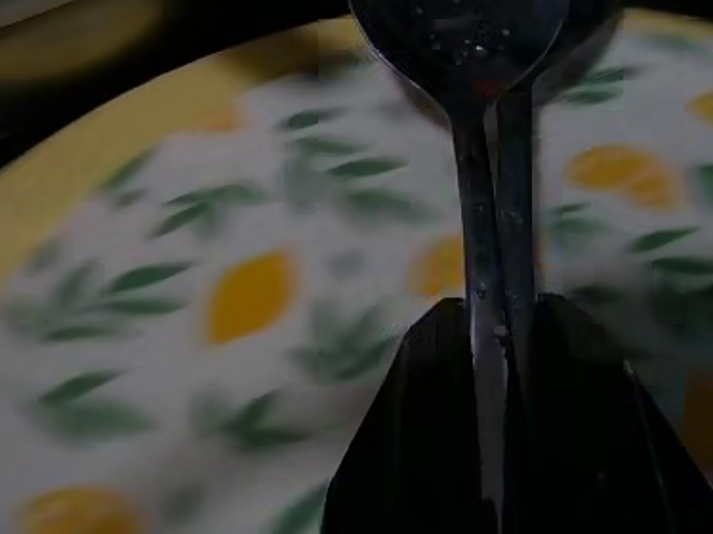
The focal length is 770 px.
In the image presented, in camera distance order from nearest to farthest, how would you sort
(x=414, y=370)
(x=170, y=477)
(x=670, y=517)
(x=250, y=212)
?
(x=670, y=517), (x=414, y=370), (x=170, y=477), (x=250, y=212)

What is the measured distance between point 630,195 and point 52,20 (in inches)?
4.34

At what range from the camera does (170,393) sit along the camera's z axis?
123 mm

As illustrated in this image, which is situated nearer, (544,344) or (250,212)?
(544,344)

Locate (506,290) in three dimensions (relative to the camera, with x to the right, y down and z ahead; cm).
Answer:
(2.2, 0.4, 11.1)

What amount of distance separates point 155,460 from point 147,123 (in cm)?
6.8

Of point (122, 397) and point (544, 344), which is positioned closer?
point (544, 344)

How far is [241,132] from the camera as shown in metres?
0.149

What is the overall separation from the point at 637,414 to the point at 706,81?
0.313ft

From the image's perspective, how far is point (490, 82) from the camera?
12.4 cm

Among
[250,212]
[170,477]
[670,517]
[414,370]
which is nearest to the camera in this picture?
[670,517]

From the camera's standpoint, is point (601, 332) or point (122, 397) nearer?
point (601, 332)

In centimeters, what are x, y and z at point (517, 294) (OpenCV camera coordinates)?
(2.4, 0.4, 11.0)

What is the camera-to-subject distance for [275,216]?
0.455 feet

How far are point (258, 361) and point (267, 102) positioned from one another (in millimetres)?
56

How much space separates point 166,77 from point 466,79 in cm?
6.6

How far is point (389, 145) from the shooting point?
0.146m

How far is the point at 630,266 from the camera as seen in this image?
0.417 ft

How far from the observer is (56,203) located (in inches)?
5.75

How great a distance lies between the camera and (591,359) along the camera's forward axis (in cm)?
8.8

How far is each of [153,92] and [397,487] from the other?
0.108 meters

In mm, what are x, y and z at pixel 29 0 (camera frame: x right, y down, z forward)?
(-57, -47, 138)

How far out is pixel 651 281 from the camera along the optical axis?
0.410ft
